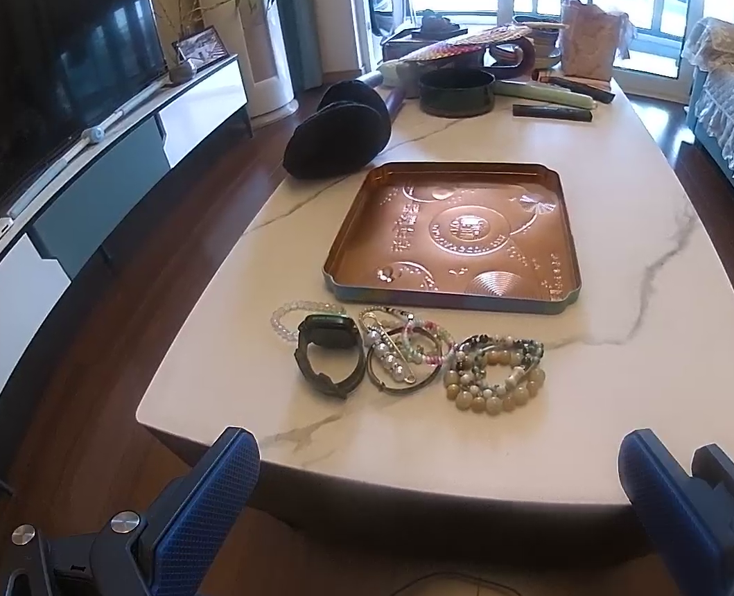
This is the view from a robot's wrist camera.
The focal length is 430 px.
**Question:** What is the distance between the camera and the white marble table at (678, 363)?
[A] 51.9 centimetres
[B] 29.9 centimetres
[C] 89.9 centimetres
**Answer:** [B]

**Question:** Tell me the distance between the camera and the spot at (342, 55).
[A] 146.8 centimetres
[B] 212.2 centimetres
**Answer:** [B]

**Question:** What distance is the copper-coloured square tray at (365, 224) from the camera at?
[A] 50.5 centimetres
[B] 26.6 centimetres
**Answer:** [A]

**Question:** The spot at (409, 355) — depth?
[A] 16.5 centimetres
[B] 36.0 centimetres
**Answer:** [B]

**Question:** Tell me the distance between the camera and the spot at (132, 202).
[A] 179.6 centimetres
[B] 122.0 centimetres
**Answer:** [B]

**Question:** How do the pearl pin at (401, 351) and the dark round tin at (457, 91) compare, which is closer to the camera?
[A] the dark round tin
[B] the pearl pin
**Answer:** [B]

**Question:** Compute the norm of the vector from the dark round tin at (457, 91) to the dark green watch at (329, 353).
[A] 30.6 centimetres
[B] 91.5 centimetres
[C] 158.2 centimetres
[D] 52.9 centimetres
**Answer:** [D]

